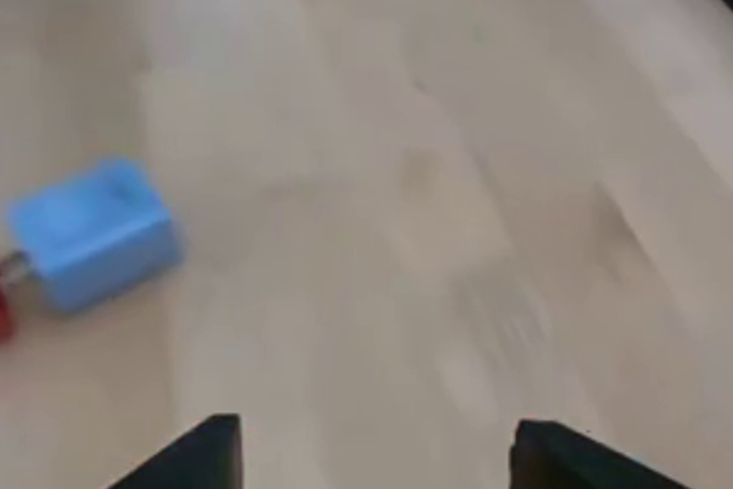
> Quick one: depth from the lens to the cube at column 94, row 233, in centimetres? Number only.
30.0
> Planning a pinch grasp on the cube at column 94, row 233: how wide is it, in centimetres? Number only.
5.4
